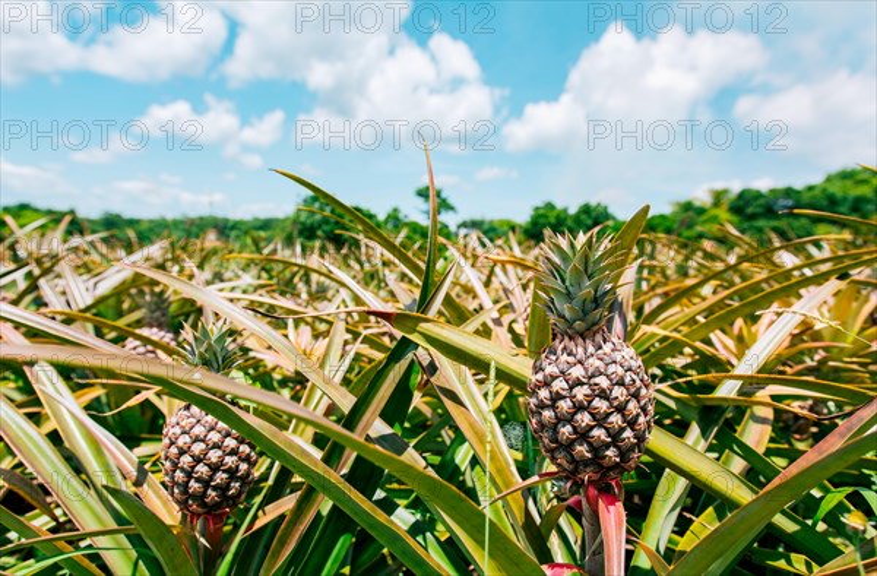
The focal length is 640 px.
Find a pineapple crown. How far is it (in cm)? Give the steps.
Pixel: (581, 279)
Endpoints: (573, 334), (585, 234)
Size in the image = √((585 − 573)² + (334 − 234)²) = 101 px
True size ≈ 9.6 cm
Distance from the camera = focal length × true size ÷ size in the image = 640 × 9.6 ÷ 101 = 60.8 cm
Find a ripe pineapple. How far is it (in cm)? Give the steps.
Pixel: (586, 366)
Endpoints: (575, 237), (598, 480)
Size in the image = √((598 − 575)² + (480 − 237)²) = 244 px
True size ≈ 22.7 cm
Distance from the camera = focal length × true size ÷ size in the image = 640 × 22.7 ÷ 244 = 59.5 cm
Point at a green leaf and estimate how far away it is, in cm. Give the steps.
Pixel: (461, 345)
Endpoints: (369, 310), (528, 376)
Size in the image = √((528 − 369)² + (376 − 310)²) = 172 px
True size ≈ 18.7 cm
Distance from the camera = focal length × true size ÷ size in the image = 640 × 18.7 ÷ 172 = 69.6 cm
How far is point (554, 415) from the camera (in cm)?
59.2
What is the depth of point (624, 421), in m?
0.586
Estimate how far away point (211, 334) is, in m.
0.750
